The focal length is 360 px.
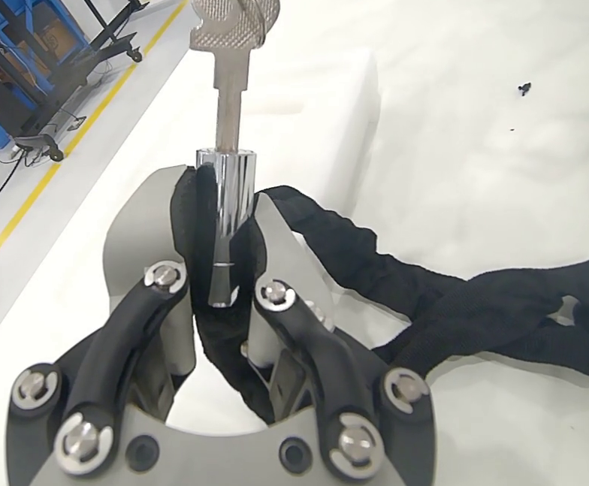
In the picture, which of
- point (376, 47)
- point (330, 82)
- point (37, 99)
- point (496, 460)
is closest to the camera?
point (496, 460)

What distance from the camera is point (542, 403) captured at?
0.19 metres

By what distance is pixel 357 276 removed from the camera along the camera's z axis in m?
0.23

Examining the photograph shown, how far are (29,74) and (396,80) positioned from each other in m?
2.72

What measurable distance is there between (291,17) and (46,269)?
0.46m

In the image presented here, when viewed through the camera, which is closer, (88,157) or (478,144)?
(478,144)

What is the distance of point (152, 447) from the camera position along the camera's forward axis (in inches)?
2.45

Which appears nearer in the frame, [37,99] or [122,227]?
[122,227]

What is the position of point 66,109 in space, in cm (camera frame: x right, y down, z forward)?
(-161.7, -94.8, 223.0)

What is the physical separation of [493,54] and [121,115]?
2005mm

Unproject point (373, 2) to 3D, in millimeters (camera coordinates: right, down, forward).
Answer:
(104, -304, 445)

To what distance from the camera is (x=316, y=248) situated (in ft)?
0.72

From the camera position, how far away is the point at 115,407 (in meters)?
0.06

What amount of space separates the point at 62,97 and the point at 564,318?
2638 mm

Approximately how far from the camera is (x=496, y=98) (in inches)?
11.96

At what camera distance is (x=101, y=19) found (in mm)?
2557

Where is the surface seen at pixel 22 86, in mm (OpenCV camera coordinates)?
(-1687, -968, 1861)

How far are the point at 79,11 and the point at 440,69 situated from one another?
3515 mm

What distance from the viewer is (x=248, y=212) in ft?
0.36

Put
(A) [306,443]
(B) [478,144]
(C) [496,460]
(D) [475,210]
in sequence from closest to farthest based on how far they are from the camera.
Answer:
1. (A) [306,443]
2. (C) [496,460]
3. (D) [475,210]
4. (B) [478,144]

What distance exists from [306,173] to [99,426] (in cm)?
22.4

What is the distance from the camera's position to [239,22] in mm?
90

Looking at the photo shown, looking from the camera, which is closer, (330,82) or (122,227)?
(122,227)
